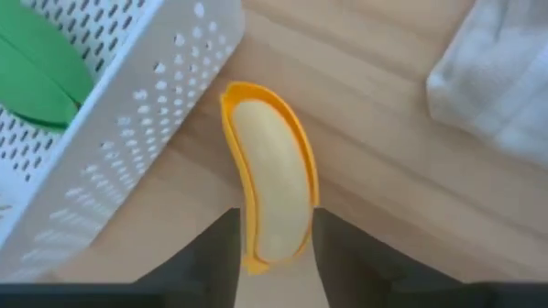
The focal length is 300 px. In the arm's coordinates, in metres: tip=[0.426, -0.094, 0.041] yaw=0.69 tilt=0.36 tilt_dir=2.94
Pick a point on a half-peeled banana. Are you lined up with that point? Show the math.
Half-peeled banana: at (272, 187)
Where the gripper would land: (288, 204)
Error right in the picture ~ -0.007 m
Error up in the picture ~ 0.007 m
Picture right, in the arm's axes = (cos(yaw), sin(yaw)) = (cos(0.69), sin(0.69)) = (0.771, 0.637)
Picture up, in the arm's axes = (-sin(yaw), cos(yaw)) = (-0.637, 0.771)
Move = error right * picture right + error up * picture up = -0.007 * (0.771, 0.637) + 0.007 * (-0.637, 0.771) = (-0.010, 0.001) m
Goal = tip + move = (0.426, -0.094) + (-0.010, 0.001) = (0.416, -0.093) m
Distance to move = sqrt((-0.010)**2 + 0.001**2) = 0.010 m
Lined up (within 0.02 m)? 0.010 < 0.02, so yes
